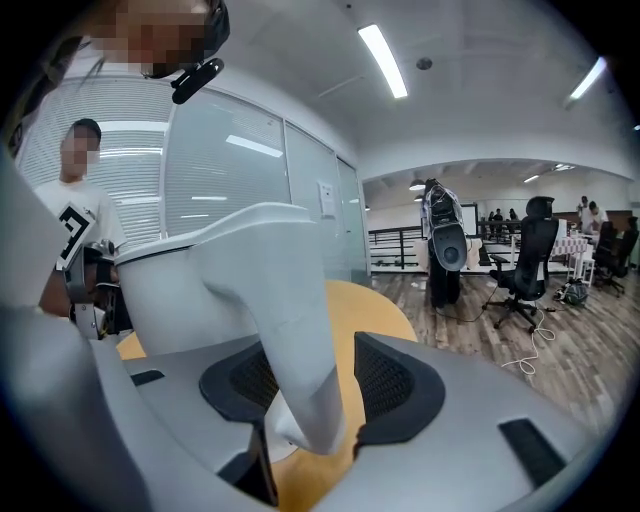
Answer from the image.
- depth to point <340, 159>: 236.2 centimeters.
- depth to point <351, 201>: 262.1 centimeters.
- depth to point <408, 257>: 325.9 centimeters.
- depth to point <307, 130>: 159.2 centimeters.
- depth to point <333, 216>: 208.5 centimeters.
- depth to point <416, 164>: 236.6 centimeters.
